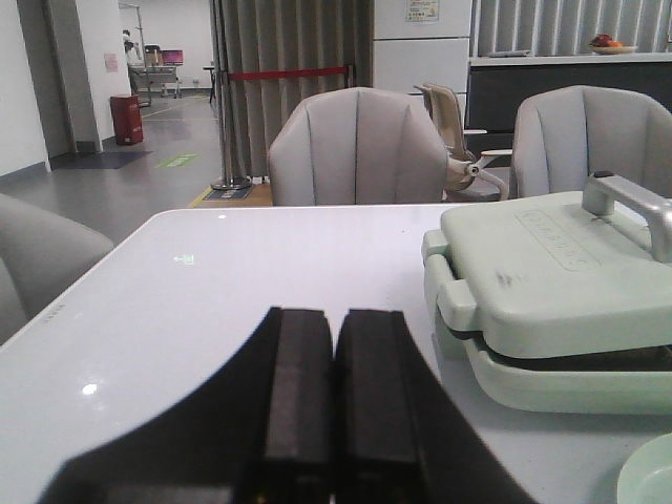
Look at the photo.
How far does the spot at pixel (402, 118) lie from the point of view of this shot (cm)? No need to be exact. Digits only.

142

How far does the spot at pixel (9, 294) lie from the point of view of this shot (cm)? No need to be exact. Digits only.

66

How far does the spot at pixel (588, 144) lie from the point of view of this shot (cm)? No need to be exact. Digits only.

135

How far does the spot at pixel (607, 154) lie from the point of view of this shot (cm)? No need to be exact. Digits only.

133

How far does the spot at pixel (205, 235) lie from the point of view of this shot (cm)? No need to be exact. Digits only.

81

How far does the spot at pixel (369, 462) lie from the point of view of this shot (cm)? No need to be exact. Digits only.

7

